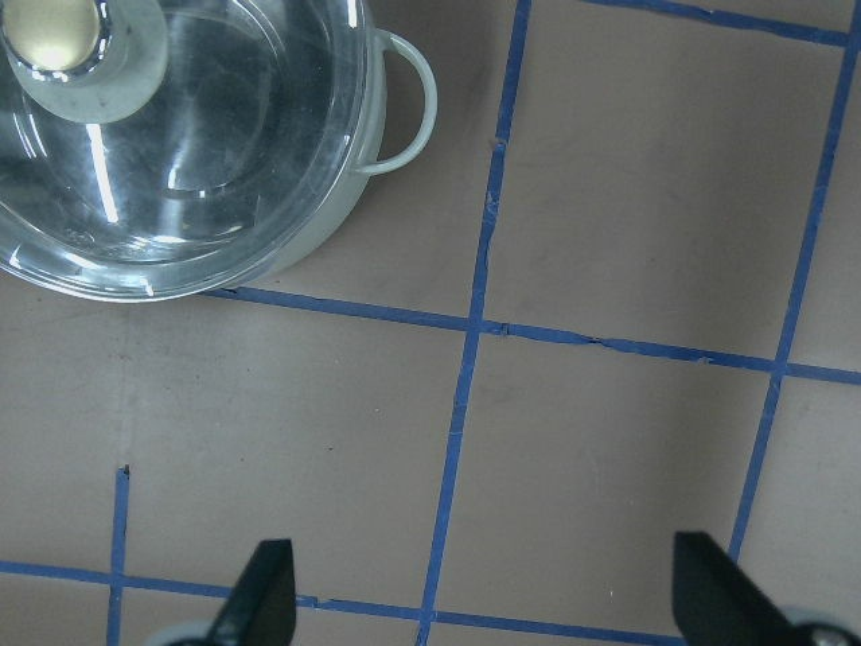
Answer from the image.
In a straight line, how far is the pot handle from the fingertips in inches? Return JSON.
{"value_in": 10.0}
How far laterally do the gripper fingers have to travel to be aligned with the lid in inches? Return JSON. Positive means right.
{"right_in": -6.9}
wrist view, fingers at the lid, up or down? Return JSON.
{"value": "up"}
